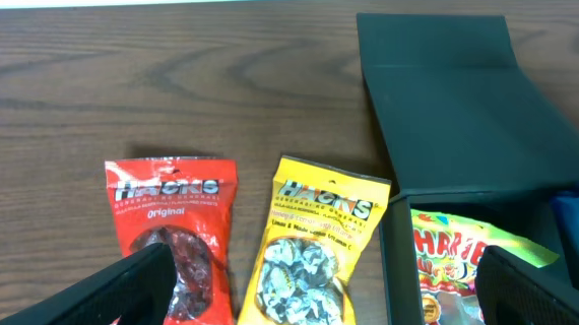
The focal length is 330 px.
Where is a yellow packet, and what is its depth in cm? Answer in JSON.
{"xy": [328, 200], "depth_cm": 30.6}
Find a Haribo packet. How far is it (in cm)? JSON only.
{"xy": [453, 237], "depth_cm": 30.2}
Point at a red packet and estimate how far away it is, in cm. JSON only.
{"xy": [171, 192], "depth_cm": 29.8}
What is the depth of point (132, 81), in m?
0.357
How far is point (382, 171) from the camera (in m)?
0.355
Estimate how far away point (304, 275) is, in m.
0.284
